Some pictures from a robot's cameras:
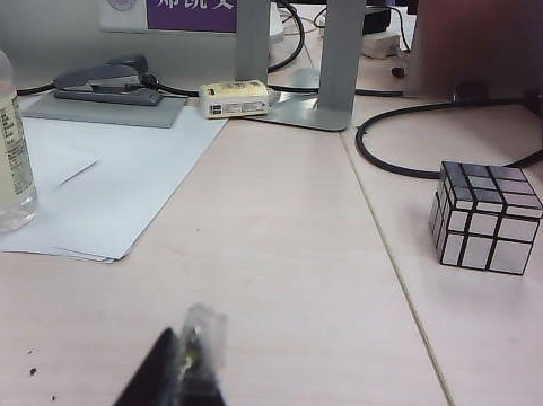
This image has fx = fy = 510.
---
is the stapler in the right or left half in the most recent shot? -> left
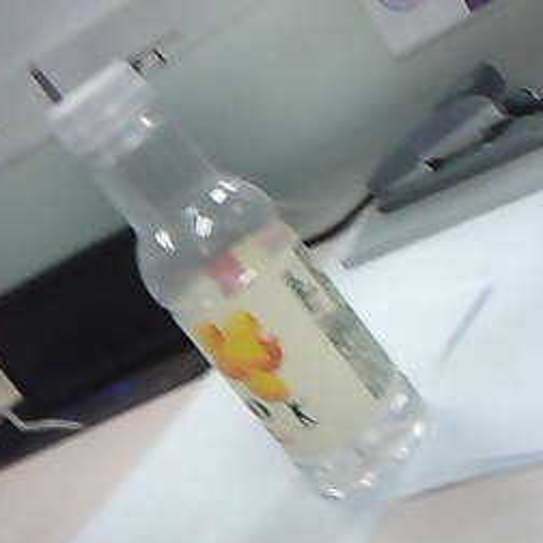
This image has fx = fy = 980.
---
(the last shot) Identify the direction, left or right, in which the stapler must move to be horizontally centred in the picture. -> left
